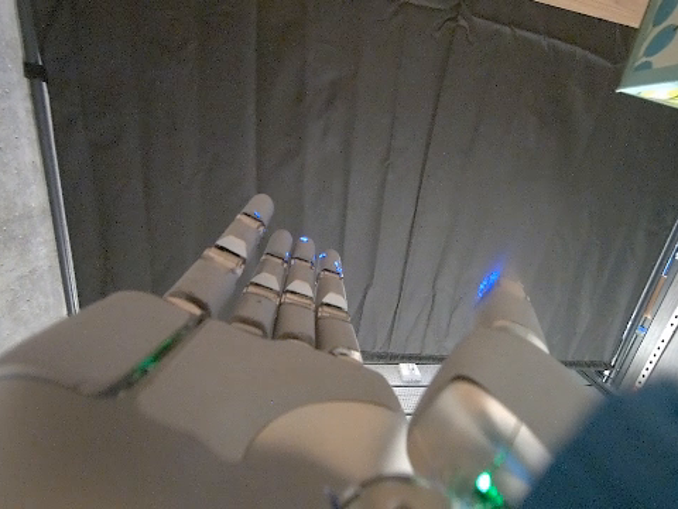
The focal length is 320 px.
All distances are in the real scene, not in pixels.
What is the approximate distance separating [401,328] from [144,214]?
0.658 m

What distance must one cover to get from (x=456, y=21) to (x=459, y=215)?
371 mm

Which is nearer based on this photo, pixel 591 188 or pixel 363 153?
pixel 363 153

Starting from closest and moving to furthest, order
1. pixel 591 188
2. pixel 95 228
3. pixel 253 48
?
pixel 253 48
pixel 95 228
pixel 591 188

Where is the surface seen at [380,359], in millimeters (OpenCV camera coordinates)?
(117, 273, 873)

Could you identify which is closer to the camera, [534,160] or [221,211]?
[221,211]

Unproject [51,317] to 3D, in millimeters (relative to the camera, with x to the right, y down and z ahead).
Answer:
(-600, 123, 673)

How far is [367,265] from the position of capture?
77.9cm

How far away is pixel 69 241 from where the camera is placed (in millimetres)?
669

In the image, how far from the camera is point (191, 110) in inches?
24.72

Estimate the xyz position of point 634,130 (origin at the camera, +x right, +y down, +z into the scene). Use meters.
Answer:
(0.728, -0.280, 0.769)

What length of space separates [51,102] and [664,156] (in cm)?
137.2

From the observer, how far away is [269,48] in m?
0.615

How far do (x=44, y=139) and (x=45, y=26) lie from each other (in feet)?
0.573

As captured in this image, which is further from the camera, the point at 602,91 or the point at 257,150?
the point at 602,91

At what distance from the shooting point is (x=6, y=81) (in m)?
0.544

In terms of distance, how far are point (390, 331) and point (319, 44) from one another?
0.635 metres

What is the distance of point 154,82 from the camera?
0.607 metres

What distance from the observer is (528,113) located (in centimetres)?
72.1

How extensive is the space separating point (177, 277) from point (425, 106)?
65.0cm

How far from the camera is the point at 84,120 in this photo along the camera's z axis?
0.610 metres

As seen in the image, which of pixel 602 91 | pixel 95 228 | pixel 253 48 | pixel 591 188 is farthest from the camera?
pixel 591 188

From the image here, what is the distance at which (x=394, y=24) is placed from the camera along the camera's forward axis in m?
0.632
